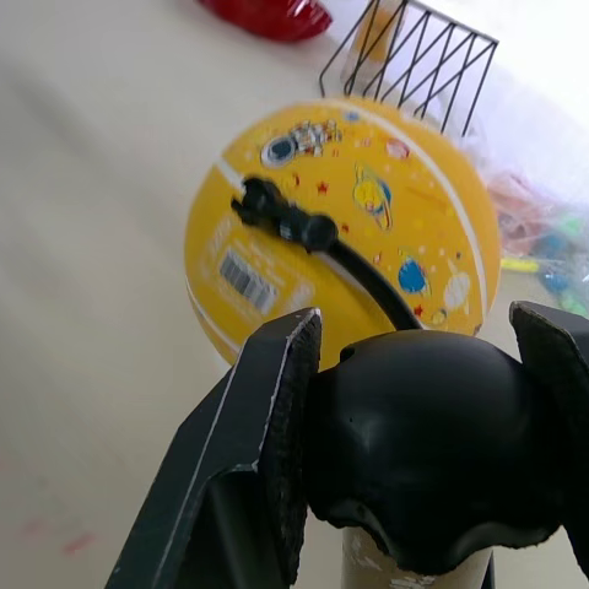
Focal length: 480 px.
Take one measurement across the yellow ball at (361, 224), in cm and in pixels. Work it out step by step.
True span: about 15.1 cm
Opposite edges: (185, 265), (487, 195)
Span in pixels = sqrt((487 - 185)^2 + (265 - 195)^2) = 310 px
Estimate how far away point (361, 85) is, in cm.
68.8
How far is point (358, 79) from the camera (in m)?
0.69
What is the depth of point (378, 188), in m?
0.20
